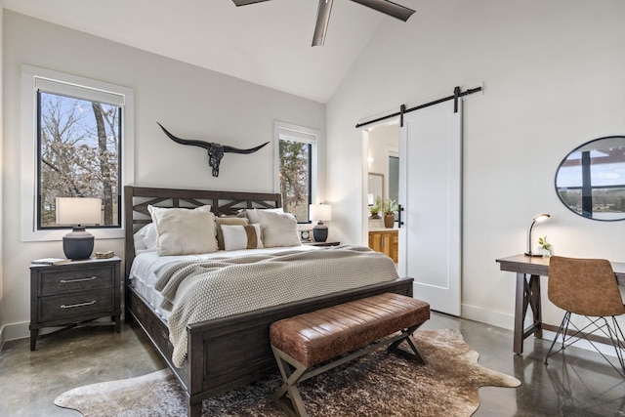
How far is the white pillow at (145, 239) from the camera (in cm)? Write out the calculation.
Edges: (150, 223), (149, 251)
Actual size ≈ 31.2 cm
Size in pixels = √((150 − 149)² + (251 − 223)²) = 28 px
Focal length ≈ 310 px
Depth = focal length × actual size ÷ size in pixels = 310 × 31.2 ÷ 28 = 345.4 cm
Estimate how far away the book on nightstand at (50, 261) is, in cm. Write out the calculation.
Edges: (31, 261), (70, 261)
Actual size ≈ 35.9 cm
Size in pixels = 70 − 31 = 39 px
Depth = focal length × actual size ÷ size in pixels = 310 × 35.9 ÷ 39 = 285.4 cm
